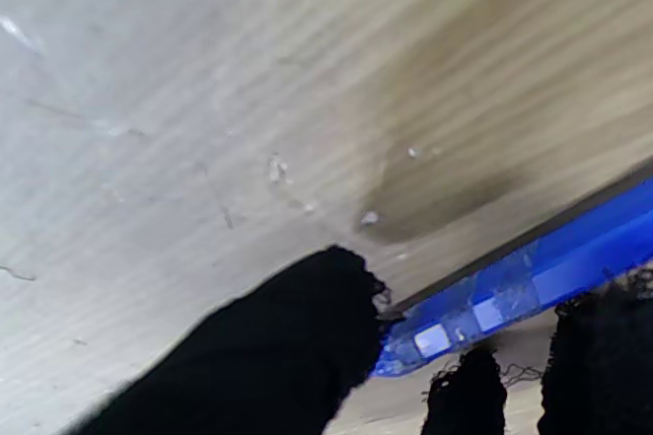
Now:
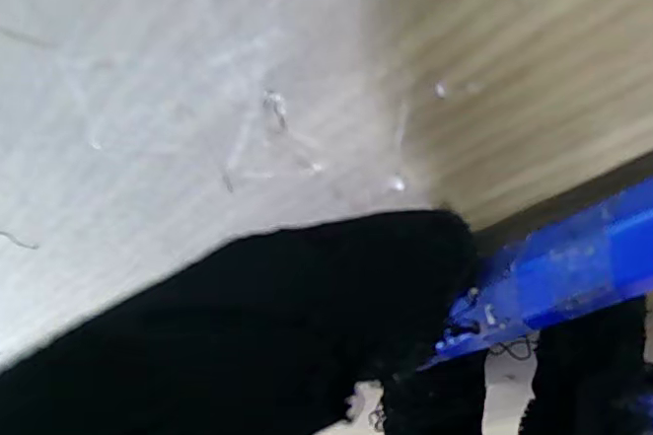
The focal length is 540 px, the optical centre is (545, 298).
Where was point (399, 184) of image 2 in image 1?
[374, 219]
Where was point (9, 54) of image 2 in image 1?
[49, 125]
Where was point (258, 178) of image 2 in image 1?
[256, 216]
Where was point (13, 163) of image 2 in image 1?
[29, 208]
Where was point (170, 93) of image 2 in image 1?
[189, 154]
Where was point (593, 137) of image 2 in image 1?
[526, 183]
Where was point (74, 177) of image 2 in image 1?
[86, 218]
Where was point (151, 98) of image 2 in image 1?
[171, 158]
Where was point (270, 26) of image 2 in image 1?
[281, 109]
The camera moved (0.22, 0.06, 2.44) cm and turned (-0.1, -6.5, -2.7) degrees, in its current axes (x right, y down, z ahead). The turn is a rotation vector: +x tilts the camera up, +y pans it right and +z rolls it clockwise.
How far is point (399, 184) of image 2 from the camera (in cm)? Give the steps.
Same point in image 1: (374, 219)
Lens distortion: small
Without the rotation = (374, 219) rotated by (0.1, 6.5, 2.7) degrees = (443, 214)
Disparity in x = 443 - 399 = 44 px
Pixels from centre = 443 - 545 = -102 px
Depth = (focal length · move right - pixels from centre · move ahead) / disparity = (540 · 0.22 - (-102) · 2.44) / 44 = (118.8 - (-248.88)) / 44 = 367.68 / 44 = 8.4 cm
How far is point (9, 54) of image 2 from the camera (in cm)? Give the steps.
Same point in image 1: (49, 125)
Lens distortion: too large to triangulate
Depth ≈ 6.9 cm
